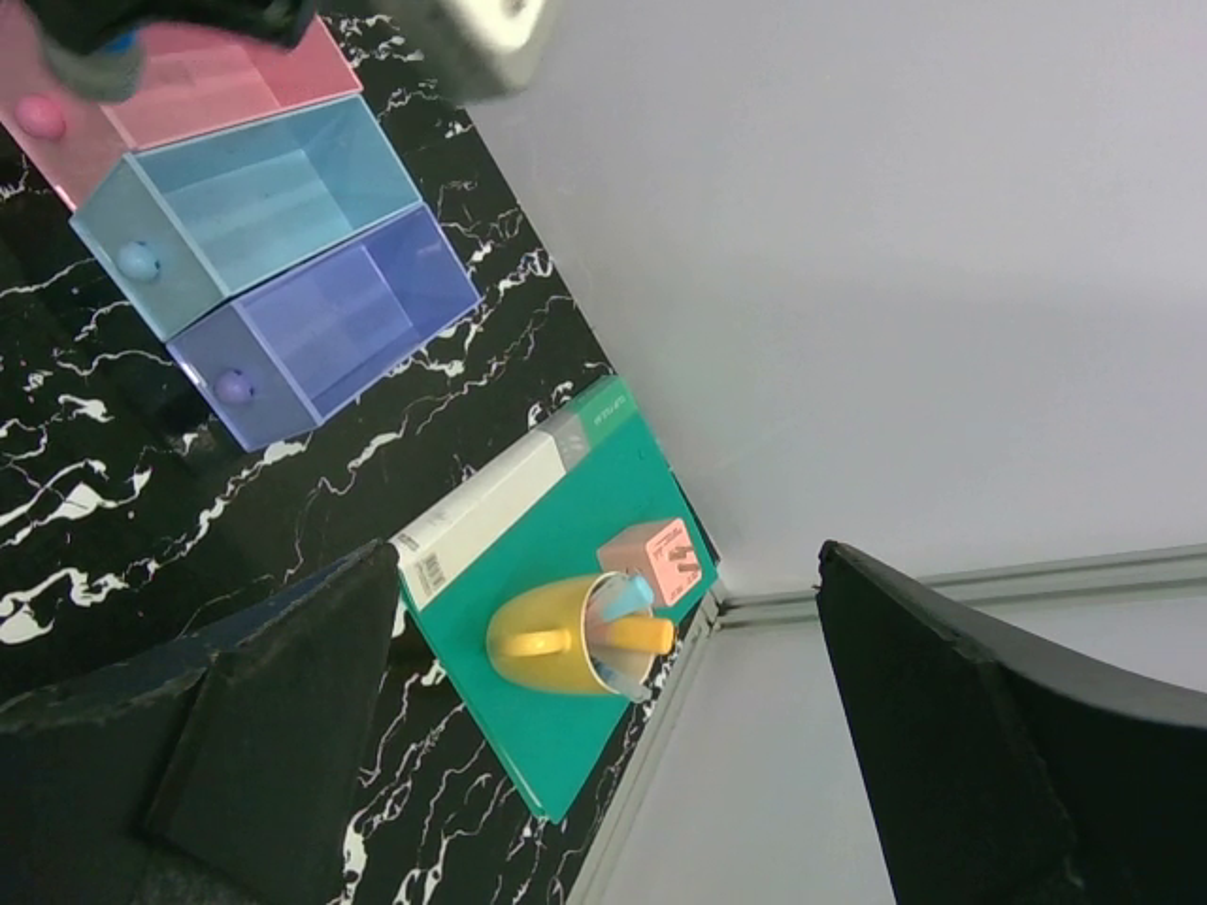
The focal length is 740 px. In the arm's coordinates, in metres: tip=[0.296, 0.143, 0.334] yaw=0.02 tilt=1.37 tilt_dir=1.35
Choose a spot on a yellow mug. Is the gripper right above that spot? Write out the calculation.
Yellow mug: at (538, 630)
Where the gripper would land: (70, 671)
Gap right in the image ≈ 0.238 m
Gap up in the image ≈ 0.042 m
Image right, in the arm's axes = (cos(yaw), sin(yaw)) = (cos(0.02), sin(0.02)) = (1.000, 0.020)
Image up, in the arm's axes = (-sin(yaw), cos(yaw)) = (-0.020, 1.000)
Move = gap right × image right + gap up × image up = 0.238 × (1.000, 0.020) + 0.042 × (-0.020, 1.000) = (0.237, 0.047) m
New position = tip + move = (0.296, 0.143) + (0.237, 0.047) = (0.533, 0.190) m
Distance to move = √(0.237² + 0.047²) = 0.242 m
Lined up (within 0.02 m)? 0.242 ≥ 0.02, so no
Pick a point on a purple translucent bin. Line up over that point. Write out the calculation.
Purple translucent bin: at (312, 362)
Where the gripper would land: (70, 671)
Gap right in the image ≈ 0.085 m
Gap up in the image ≈ 0.196 m
Image right, in the arm's axes = (cos(yaw), sin(yaw)) = (cos(0.02), sin(0.02)) = (1.000, 0.020)
Image up, in the arm's axes = (-sin(yaw), cos(yaw)) = (-0.020, 1.000)
Move = gap right × image right + gap up × image up = 0.085 × (1.000, 0.020) + 0.196 × (-0.020, 1.000) = (0.081, 0.198) m
New position = tip + move = (0.296, 0.143) + (0.081, 0.198) = (0.377, 0.341) m
Distance to move = √(0.081² + 0.198²) = 0.214 m
Lined up before the move (within 0.02 m)? 0.214 ≥ 0.02, so no
